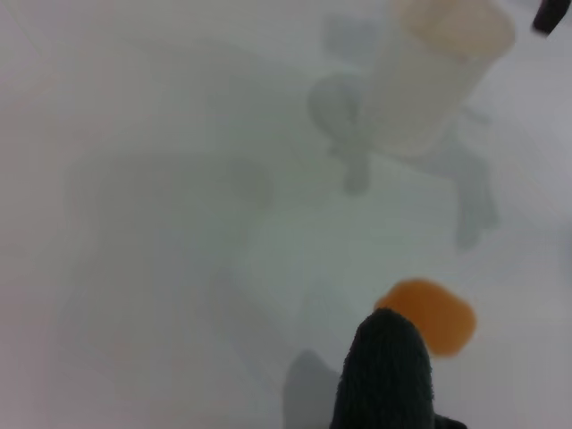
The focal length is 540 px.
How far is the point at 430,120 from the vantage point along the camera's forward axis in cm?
30.8

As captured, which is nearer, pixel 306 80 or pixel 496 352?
pixel 496 352

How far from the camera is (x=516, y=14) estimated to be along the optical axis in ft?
1.58

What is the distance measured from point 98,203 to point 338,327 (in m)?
0.13

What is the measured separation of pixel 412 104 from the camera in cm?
29.7

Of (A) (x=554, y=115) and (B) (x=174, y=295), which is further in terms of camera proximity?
(A) (x=554, y=115)

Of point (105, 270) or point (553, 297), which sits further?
point (553, 297)

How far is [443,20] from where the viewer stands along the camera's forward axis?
0.993 ft

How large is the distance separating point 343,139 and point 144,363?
18.2 cm

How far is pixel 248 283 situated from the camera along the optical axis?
0.26 m

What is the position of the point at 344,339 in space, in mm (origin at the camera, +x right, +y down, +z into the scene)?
(30, 58, 258)

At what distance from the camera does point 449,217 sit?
1.048ft

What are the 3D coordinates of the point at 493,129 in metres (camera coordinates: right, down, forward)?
(0.147, -0.061, 0.378)

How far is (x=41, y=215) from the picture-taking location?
26.2 centimetres

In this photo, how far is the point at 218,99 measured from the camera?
336mm

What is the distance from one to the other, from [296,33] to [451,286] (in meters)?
0.21

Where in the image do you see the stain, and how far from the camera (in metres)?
[429, 315], 0.276 metres

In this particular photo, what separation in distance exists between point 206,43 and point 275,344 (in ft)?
0.71
